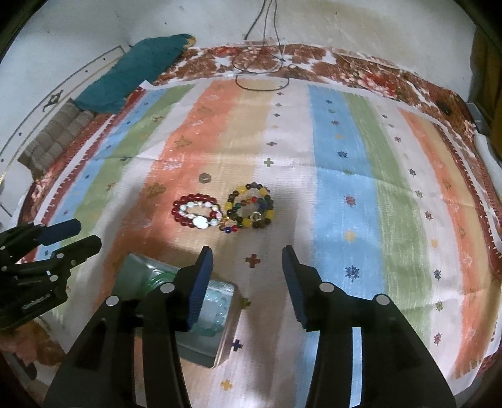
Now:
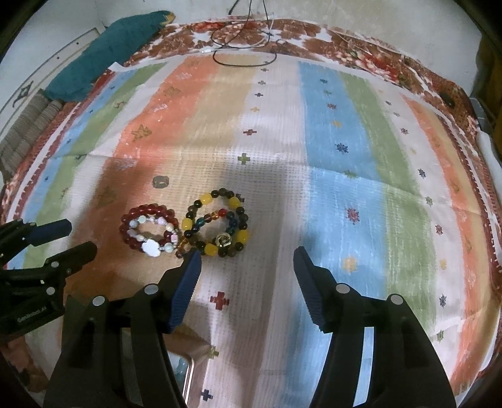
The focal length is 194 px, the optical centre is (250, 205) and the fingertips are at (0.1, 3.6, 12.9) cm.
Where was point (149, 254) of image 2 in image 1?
[198, 227]
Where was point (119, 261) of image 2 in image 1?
[170, 234]
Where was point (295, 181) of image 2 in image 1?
[306, 177]
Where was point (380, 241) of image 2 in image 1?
[374, 221]
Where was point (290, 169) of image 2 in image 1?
[303, 169]
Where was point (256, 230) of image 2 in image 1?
[279, 211]
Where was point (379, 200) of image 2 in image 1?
[372, 191]
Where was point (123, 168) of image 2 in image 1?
[170, 168]
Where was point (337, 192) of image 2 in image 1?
[338, 185]
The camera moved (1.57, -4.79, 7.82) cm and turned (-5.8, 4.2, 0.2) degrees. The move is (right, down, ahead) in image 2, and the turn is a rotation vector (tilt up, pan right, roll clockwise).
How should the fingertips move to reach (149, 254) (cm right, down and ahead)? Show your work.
In image 1: (198, 227)
Lens distortion: too large to triangulate
Depth ≈ 18.1 cm
Right of the camera ≈ -10.8 cm
Down from the camera ≈ 5.2 cm
From the fingertips = (right, down, depth) − fingertips = (-10.8, 5.2, 18.1) − (0.1, 3.6, 12.9) = (-10.9, 1.6, 5.2) cm
Between the fingers? no
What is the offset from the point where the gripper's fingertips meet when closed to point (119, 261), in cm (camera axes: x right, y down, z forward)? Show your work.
In image 1: (170, 234)
Lens distortion: too large to triangulate
Depth ≈ 18.4 cm
Right of the camera ≈ -15.6 cm
Down from the camera ≈ 6.7 cm
From the fingertips = (right, down, depth) − fingertips = (-15.6, 6.7, 18.4) − (0.1, 3.6, 12.9) = (-15.7, 3.1, 5.5) cm
Between the fingers? no
